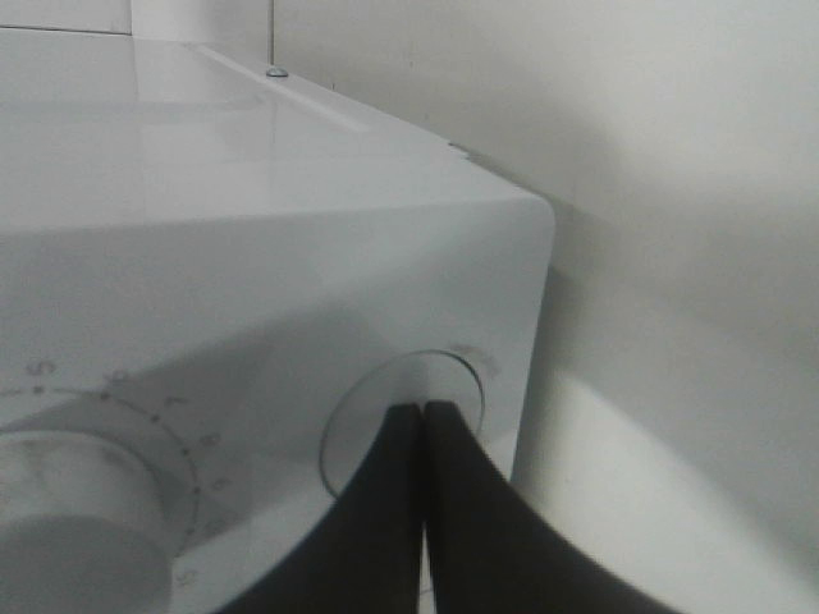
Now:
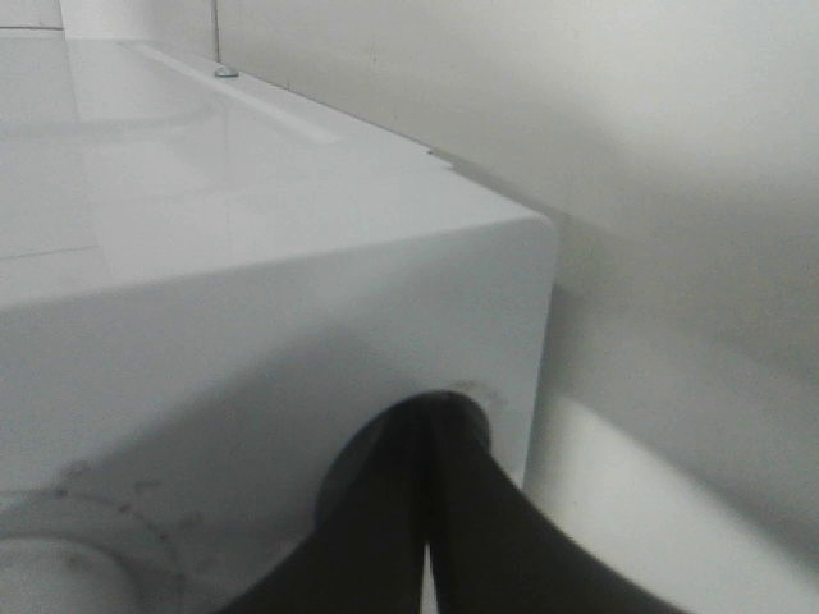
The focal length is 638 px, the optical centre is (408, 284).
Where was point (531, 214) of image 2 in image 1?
[532, 197]
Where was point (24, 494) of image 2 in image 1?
[75, 394]
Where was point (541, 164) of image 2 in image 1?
[551, 160]
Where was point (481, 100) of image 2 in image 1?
[501, 101]
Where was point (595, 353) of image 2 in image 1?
[591, 336]
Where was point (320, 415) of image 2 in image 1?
[327, 358]
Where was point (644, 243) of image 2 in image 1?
[636, 233]
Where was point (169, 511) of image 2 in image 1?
[192, 426]
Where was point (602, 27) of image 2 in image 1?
[608, 34]
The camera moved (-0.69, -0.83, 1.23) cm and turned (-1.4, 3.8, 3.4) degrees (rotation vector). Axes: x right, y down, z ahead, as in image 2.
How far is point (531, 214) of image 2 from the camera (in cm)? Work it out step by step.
Match in image 1: (532, 197)
Lens distortion: small
With the camera's turn undone = (532, 197) rotated by (1.4, -3.8, -3.4) degrees = (483, 176)
Disparity in x = 483 - 531 = -48 px
Pixels from centre = 483 - 408 = 75 px
Depth = (focal length * move right - pixels from centre * move ahead) / disparity = (638 * (-0.69) - 75 * 1.23) / (-48) = (-440.22 - 92.25) / (-48) = -532.47 / (-48) = 11.1 cm
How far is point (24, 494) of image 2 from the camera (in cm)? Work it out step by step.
Match in image 1: (75, 394)
Lens distortion: small
With the camera's turn undone = (75, 394) rotated by (1.4, -3.8, -3.4) degrees = (28, 403)
Disparity in y = 403 - 494 = -91 px
Pixels from centre = 403 - 284 = 119 px
Depth = (focal length * move down - pixels from centre * move ahead) / disparity = (638 * (-0.83) - 119 * 1.23) / (-91) = (-529.54 - 146.37) / (-91) = -675.91 / (-91) = 7.4 cm
